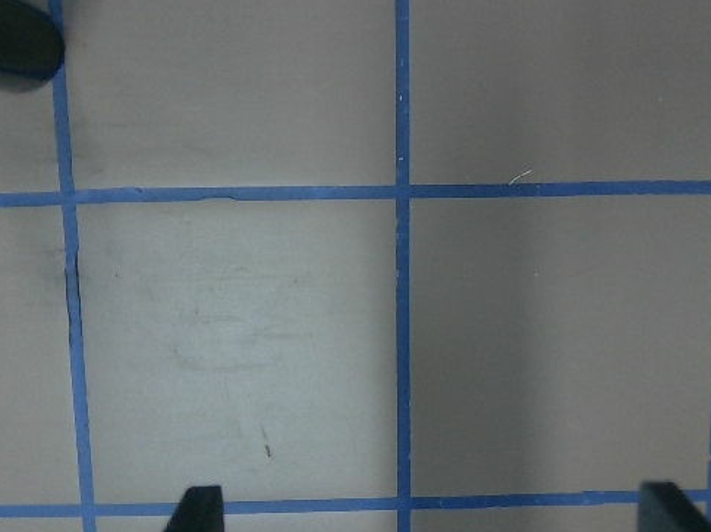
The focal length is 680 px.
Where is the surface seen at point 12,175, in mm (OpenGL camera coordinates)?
(-246, 65, -493)

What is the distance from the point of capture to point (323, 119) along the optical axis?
19.08 inches

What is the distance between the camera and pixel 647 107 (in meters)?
0.481

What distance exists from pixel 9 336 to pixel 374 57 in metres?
0.336

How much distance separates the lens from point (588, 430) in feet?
1.689

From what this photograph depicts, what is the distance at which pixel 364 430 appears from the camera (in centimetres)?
51.7

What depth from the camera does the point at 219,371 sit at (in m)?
0.511

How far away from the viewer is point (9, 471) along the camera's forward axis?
0.523 m

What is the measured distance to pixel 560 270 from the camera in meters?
0.498

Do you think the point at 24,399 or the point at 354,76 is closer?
the point at 354,76

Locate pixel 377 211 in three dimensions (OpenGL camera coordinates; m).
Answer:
(0.016, 0.040, -0.493)

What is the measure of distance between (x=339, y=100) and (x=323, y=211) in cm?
8.0

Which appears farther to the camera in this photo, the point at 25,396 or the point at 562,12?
the point at 25,396

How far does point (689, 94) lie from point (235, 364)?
0.386 meters

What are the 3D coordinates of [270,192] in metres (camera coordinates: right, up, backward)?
(-0.061, 0.053, -0.492)

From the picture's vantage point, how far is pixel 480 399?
512 millimetres

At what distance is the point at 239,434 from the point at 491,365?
0.197 metres

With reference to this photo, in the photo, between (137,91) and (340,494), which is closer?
(137,91)

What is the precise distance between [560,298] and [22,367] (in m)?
0.403

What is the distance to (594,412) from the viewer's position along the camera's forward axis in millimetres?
513

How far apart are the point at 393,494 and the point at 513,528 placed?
0.320ft
